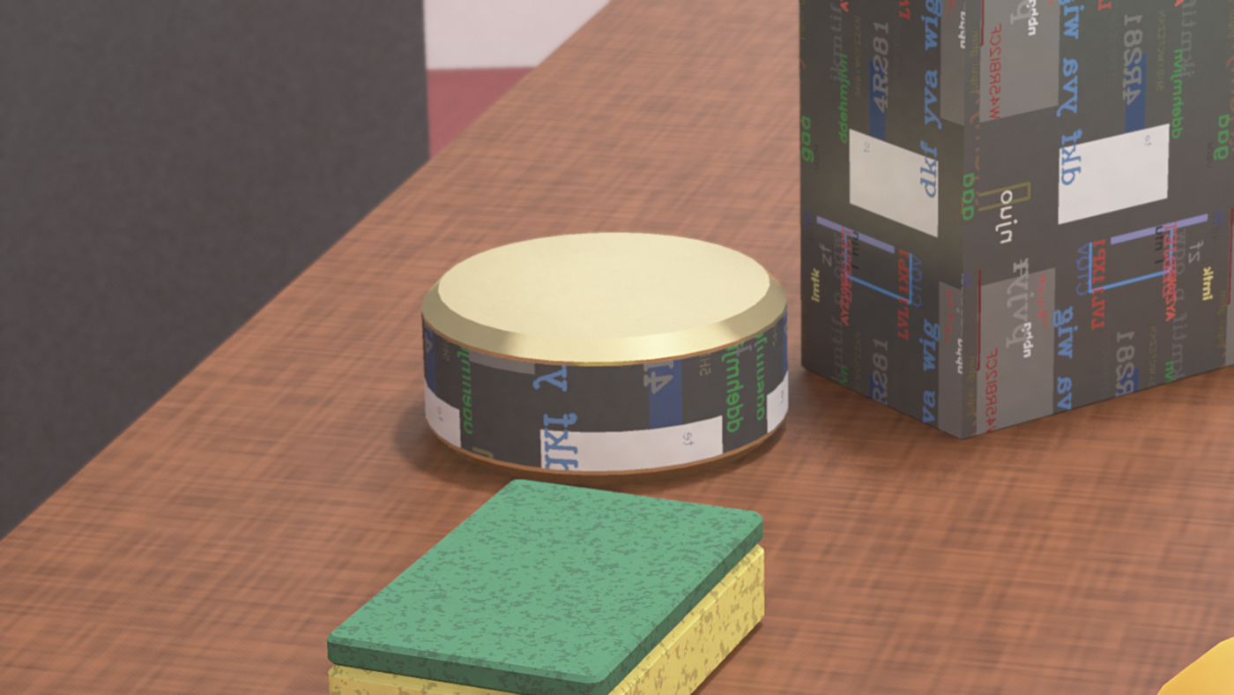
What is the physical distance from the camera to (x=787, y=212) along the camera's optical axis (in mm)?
1050

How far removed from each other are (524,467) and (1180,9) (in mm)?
186

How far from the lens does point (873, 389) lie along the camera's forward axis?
907 millimetres

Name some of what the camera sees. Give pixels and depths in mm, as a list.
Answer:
- sponge (561,600): 739 mm

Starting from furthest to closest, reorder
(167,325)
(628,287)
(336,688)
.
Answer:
(167,325) → (628,287) → (336,688)

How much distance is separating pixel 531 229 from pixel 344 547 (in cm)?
22.6

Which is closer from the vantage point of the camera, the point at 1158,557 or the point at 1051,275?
the point at 1158,557

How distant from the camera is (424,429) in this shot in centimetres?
89.8

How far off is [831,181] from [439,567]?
190 mm

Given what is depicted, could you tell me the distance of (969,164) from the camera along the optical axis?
0.861m

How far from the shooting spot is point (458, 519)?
84.5cm

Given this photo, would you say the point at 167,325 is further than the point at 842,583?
Yes

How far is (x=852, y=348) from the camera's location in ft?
2.989

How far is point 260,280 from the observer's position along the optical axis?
160.4cm

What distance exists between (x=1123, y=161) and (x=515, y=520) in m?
0.193

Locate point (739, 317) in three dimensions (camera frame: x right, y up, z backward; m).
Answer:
(0.028, 0.007, -0.864)

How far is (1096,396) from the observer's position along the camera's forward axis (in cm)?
90.3

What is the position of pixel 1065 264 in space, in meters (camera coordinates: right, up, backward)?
(0.104, 0.019, -0.886)
